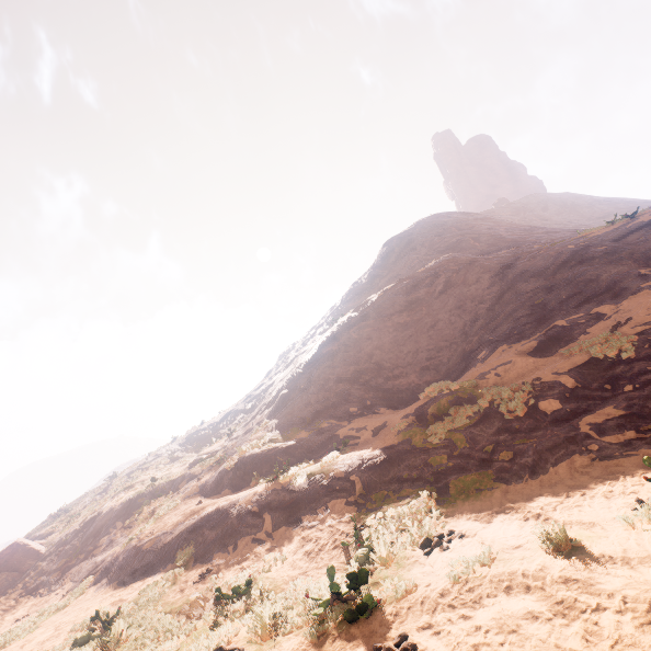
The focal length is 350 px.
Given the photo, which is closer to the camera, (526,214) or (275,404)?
(275,404)

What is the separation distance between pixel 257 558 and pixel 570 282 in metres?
14.6

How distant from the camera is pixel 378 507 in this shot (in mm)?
8684

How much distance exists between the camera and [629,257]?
1300 cm

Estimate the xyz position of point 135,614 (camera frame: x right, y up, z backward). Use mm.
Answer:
(-4831, -7351, -9036)

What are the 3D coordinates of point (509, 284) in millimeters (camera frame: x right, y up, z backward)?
(8885, 1977, -16848)

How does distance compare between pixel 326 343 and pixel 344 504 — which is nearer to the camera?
pixel 344 504

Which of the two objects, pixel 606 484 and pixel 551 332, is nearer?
pixel 606 484

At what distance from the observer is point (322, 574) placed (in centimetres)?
712

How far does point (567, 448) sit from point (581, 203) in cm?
6971

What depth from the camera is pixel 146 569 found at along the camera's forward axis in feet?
40.3

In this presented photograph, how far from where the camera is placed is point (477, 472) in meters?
8.11

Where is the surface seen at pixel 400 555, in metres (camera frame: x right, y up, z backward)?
(1.42, -4.34, -6.65)

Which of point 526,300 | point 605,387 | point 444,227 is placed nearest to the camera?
point 605,387

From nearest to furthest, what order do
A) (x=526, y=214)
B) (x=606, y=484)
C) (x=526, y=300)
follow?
1. (x=606, y=484)
2. (x=526, y=300)
3. (x=526, y=214)

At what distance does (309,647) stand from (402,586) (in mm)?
1539

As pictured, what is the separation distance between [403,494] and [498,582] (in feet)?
13.7

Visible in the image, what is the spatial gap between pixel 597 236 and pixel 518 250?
149 inches

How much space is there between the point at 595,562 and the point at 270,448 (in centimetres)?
1263

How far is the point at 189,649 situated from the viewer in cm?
599

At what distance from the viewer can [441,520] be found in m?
7.16

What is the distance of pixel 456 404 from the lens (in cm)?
1096

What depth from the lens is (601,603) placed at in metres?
3.57
